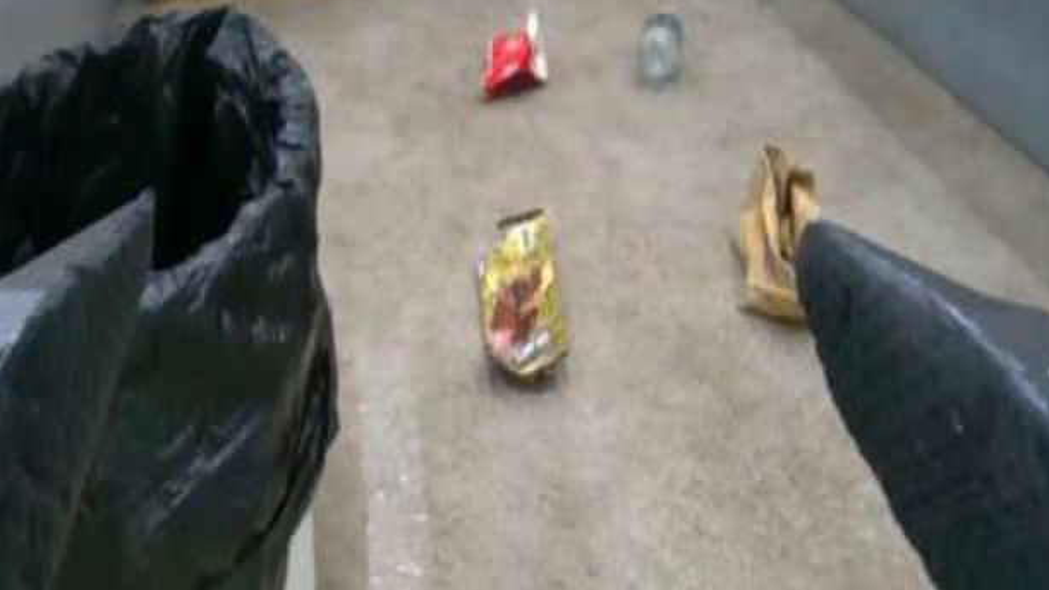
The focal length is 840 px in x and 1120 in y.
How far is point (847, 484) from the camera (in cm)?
61.2
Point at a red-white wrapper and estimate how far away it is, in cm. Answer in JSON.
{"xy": [510, 57], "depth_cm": 115.5}
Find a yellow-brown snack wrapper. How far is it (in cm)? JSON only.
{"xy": [521, 299], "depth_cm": 78.3}
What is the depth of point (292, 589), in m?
0.483
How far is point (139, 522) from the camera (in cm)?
33.1
